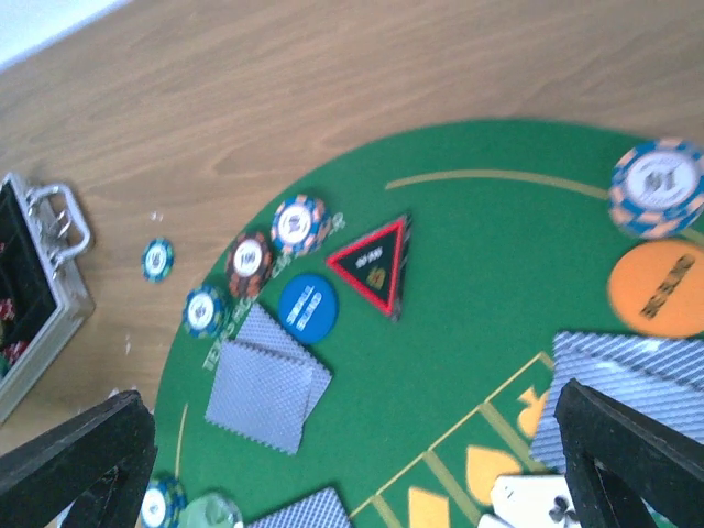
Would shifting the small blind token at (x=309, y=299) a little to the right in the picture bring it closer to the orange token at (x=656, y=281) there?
Yes
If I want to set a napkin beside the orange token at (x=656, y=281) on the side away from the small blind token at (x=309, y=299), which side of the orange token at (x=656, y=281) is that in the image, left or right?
Right
